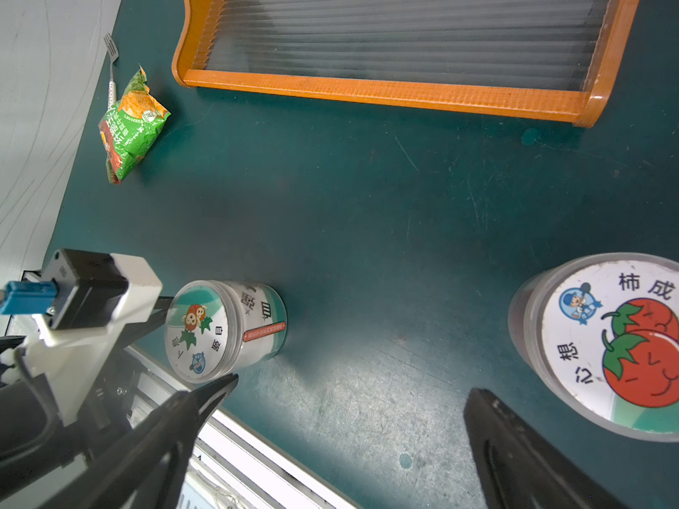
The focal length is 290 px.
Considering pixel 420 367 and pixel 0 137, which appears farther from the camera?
pixel 0 137

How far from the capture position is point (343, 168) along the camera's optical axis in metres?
0.320

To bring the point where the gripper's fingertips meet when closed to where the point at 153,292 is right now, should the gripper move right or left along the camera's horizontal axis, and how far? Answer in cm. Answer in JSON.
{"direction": "left", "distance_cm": 11.8}

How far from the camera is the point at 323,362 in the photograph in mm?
298

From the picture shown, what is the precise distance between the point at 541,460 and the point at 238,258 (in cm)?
33.9

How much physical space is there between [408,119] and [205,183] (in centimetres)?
28.2

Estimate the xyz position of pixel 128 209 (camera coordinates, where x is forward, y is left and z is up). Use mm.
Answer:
(457, 352, 71)

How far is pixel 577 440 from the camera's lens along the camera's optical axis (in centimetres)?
22.0

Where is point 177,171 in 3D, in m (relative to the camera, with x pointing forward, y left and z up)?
(0.424, 0.250, 0.120)

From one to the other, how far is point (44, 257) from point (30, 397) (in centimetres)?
58.4

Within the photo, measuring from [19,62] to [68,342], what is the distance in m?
0.621

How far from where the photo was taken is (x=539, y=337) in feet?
0.538

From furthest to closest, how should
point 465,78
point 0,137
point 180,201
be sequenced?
point 0,137 → point 180,201 → point 465,78

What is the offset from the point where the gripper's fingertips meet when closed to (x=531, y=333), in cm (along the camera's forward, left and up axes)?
(7.6, -11.4, 0.6)

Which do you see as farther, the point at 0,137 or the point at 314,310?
the point at 0,137

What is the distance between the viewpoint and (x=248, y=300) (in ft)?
0.897

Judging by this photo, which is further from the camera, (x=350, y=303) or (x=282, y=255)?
(x=282, y=255)

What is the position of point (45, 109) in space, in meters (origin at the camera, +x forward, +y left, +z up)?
(0.505, 0.555, 0.254)

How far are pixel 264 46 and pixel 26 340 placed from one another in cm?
39.2

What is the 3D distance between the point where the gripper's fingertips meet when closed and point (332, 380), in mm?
207

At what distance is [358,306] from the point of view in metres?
0.292

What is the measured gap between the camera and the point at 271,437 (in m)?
0.309

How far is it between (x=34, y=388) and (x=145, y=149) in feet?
1.285

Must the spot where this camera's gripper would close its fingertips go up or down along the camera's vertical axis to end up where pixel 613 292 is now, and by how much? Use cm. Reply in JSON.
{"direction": "up", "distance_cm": 3.0}

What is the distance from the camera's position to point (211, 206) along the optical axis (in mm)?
386

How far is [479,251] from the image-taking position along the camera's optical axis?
0.259m

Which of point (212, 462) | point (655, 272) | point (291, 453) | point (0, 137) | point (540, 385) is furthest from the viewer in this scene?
point (0, 137)
